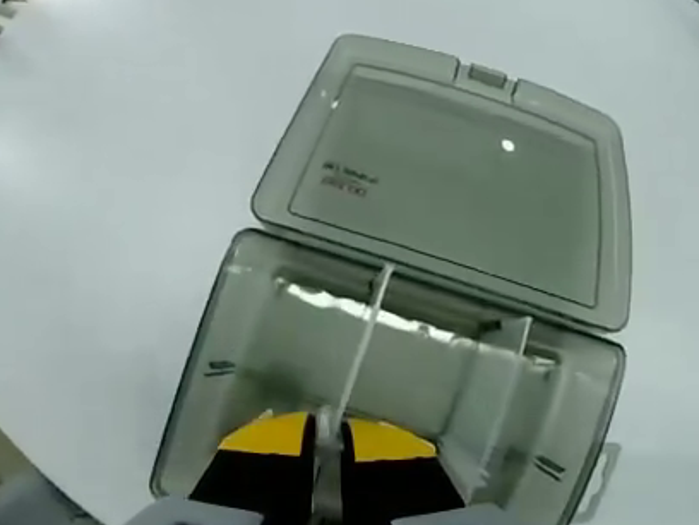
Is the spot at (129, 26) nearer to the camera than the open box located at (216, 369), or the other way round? the open box located at (216, 369)
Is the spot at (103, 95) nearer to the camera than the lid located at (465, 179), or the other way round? the lid located at (465, 179)
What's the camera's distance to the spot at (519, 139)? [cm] roughly 15.5 cm
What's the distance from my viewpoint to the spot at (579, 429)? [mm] roughly 116 mm
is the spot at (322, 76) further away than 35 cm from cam no
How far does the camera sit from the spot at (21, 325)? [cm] roughly 17.1 cm
